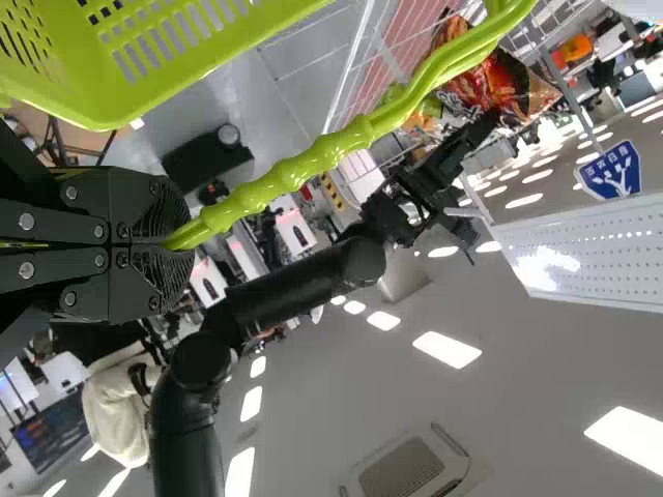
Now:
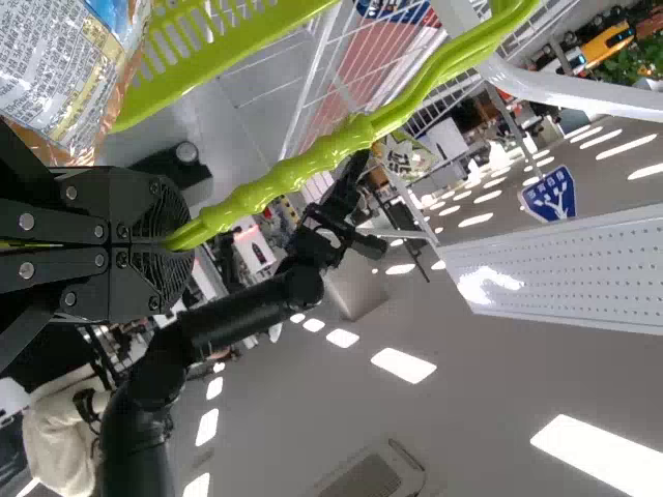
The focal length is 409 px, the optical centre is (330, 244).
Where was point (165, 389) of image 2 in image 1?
[207, 370]
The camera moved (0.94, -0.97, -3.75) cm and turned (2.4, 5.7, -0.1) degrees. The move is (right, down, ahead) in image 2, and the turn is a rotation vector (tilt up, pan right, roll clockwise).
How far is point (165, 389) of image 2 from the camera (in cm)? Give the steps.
In image 1: (207, 370)
Lens distortion: small
With the camera's turn undone = (207, 370) rotated by (-2.4, -5.7, 0.1) degrees = (159, 394)
Disparity in x = 159 - 165 = -6 px, too small to triangulate
Depth by eye ≈ 52.2 cm
